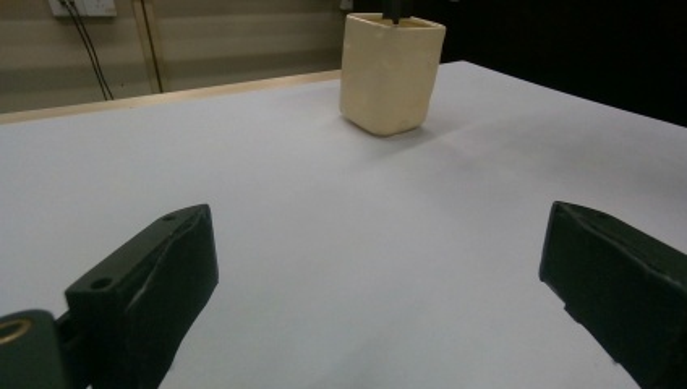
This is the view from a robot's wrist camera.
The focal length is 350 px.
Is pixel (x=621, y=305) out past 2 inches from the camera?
yep
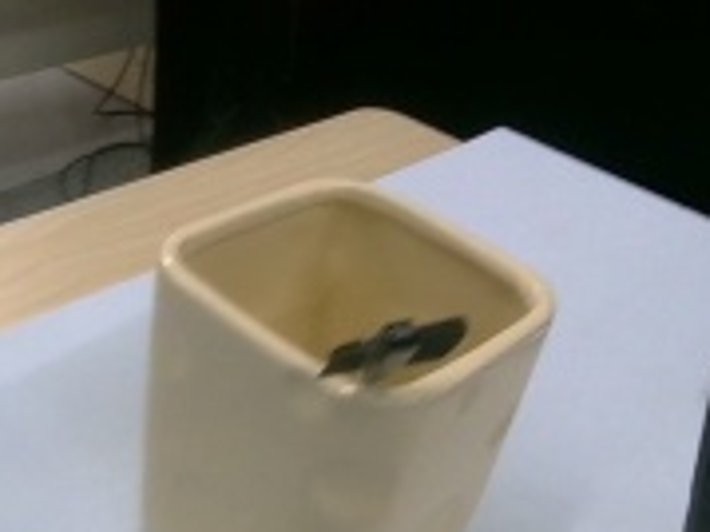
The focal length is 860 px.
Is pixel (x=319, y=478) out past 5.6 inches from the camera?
yep
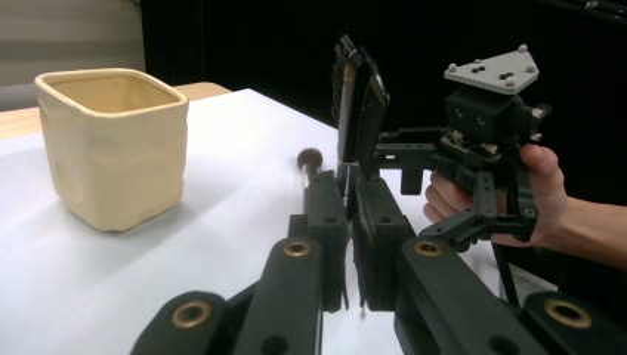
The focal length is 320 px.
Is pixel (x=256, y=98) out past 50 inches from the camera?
nope
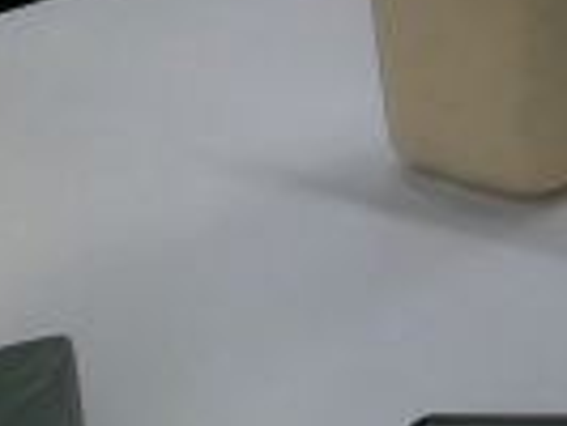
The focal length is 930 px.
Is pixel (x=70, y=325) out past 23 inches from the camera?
nope
